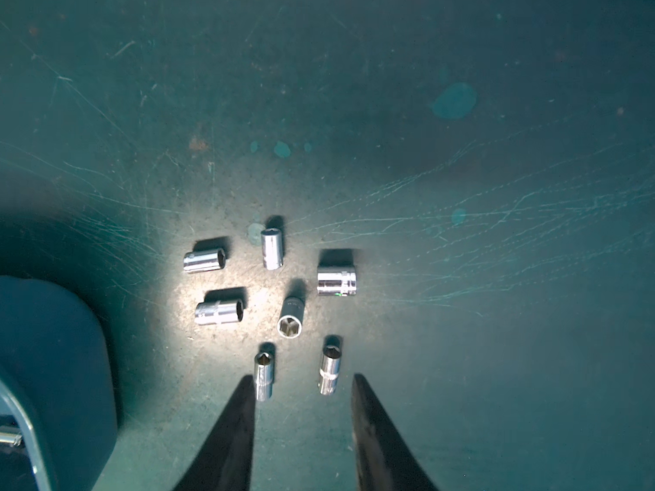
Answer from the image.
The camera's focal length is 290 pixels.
what is distance of the spot at x=413, y=114 to the camera
roughly 14.6 centimetres
Judging from the image, how far is the spot at x=413, y=114 from the spot at x=482, y=3?
roughly 4.9 centimetres
Which is closer: the spot at x=94, y=279, the spot at x=155, y=56?
the spot at x=155, y=56
At what distance from the camera does the spot at x=571, y=283 appear?
roughly 17.7 centimetres
